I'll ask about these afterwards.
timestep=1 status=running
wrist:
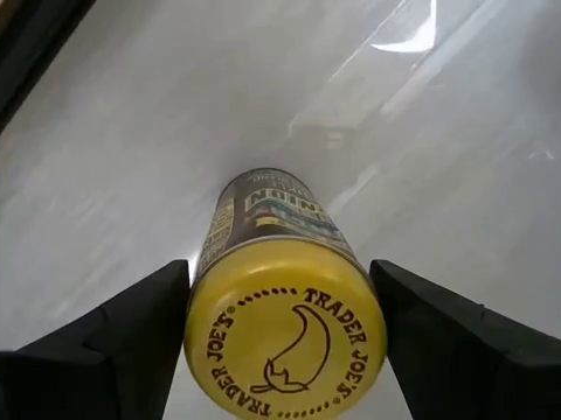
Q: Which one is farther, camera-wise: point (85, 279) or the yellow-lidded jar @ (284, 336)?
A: My answer is point (85, 279).
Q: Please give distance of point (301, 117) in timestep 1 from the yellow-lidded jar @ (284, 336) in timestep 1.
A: It comes to 117 millimeters.
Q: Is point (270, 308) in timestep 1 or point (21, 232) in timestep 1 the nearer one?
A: The nearer one is point (270, 308) in timestep 1.
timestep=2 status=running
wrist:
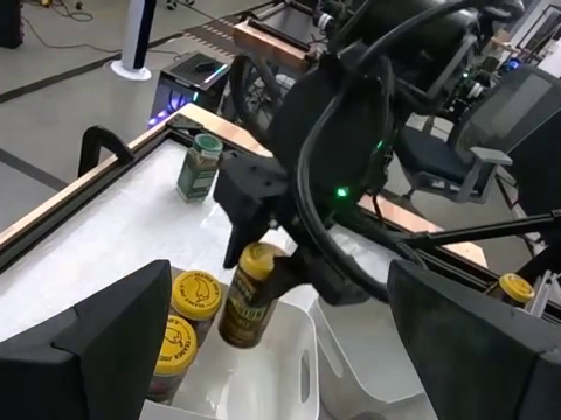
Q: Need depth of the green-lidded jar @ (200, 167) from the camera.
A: 580 millimeters, roughly.
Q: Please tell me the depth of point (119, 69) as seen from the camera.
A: Maybe 2697 millimeters.
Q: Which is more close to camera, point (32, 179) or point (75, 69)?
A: Closer: point (32, 179)
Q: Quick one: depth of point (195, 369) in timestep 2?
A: About 409 millimeters from the camera.
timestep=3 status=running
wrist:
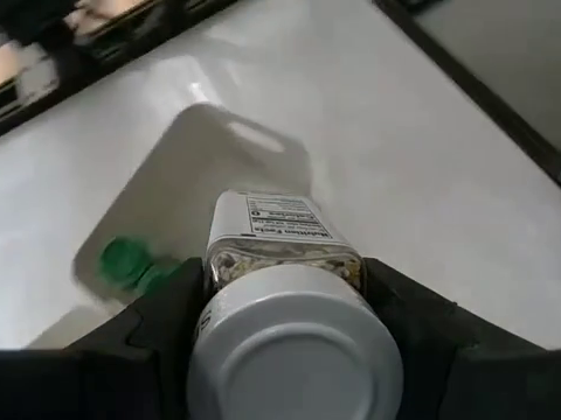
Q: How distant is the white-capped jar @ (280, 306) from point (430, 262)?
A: Close to 291 millimeters.
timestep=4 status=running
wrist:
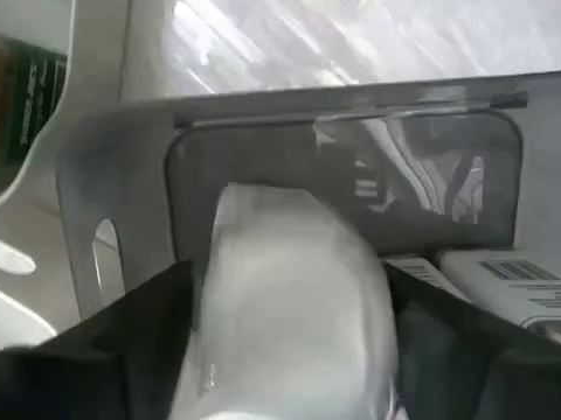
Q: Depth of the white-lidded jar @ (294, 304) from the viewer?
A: Its depth is about 80 millimeters.
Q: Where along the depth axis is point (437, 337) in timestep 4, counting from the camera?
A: Close to 74 millimeters.
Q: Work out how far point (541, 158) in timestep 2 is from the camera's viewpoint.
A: Approximately 3604 millimeters.
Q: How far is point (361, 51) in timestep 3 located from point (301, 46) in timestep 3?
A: It comes to 71 millimeters.
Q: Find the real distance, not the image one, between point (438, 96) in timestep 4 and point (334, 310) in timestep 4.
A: I get 145 millimeters.
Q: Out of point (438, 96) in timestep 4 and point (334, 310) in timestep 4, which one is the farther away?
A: It would be point (438, 96) in timestep 4.
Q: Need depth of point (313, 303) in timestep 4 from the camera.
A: Around 81 millimeters.
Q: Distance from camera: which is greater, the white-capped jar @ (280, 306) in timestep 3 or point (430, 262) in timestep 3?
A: Point (430, 262) in timestep 3 is deeper.
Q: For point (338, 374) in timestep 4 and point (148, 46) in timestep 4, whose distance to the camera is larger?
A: I think point (148, 46) in timestep 4.
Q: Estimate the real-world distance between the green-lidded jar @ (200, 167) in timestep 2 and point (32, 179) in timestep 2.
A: Looks like 1425 millimeters.
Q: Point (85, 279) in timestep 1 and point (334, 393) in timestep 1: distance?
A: Around 155 millimeters, point to point.
